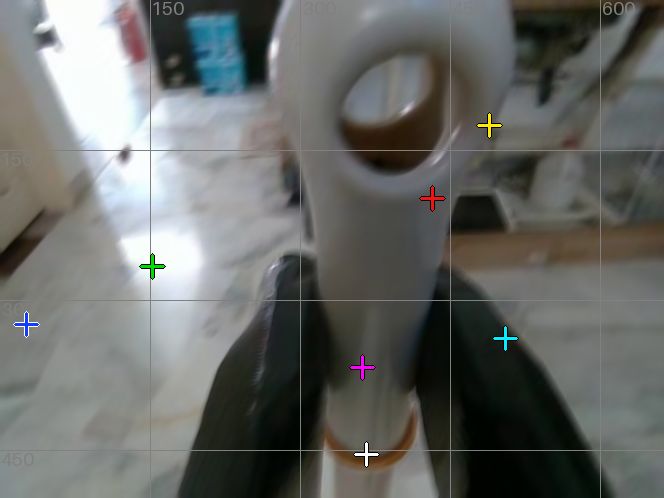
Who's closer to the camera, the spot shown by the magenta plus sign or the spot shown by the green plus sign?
spot shown by the magenta plus sign
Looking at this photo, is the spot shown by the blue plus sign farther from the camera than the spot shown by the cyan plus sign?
yes
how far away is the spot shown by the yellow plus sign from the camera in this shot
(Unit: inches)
2.5
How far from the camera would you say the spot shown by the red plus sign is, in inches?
2.4
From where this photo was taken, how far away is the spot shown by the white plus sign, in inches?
4.0
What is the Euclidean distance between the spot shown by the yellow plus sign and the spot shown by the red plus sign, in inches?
0.6
